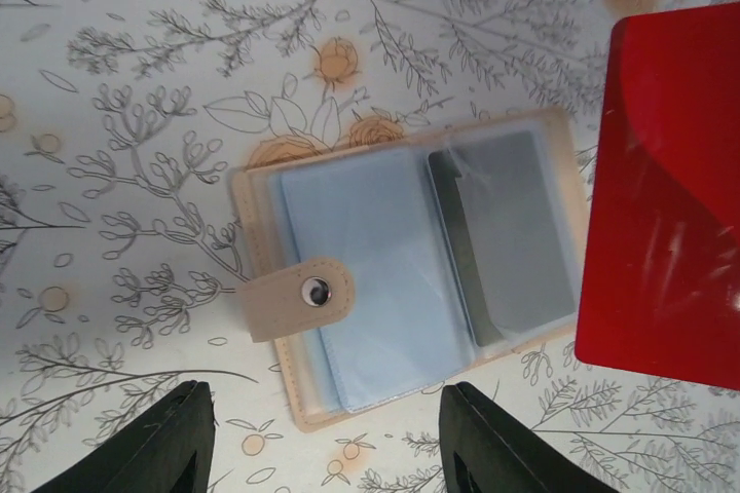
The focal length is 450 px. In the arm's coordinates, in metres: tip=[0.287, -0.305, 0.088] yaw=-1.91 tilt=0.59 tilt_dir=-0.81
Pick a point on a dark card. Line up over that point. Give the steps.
Dark card: at (515, 231)
Spot straight below the gripper: (269, 351)
Gap right in the image ≈ 0.106 m
Gap up in the image ≈ 0.047 m
Image right, in the arm's axes = (cos(yaw), sin(yaw)) = (cos(-1.91), sin(-1.91)) = (-0.333, -0.943)
Image up, in the arm's axes = (-sin(yaw), cos(yaw)) = (0.943, -0.333)
Move = gap right × image right + gap up × image up = 0.106 × (-0.333, -0.943) + 0.047 × (0.943, -0.333) = (0.009, -0.116) m
Target = tip + move = (0.287, -0.305) + (0.009, -0.116) = (0.296, -0.421) m
Length of the move = √(0.009² + (-0.116)²) = 0.116 m
Lined up to begin with (within 0.02 m)? 0.116 ≥ 0.02, so no
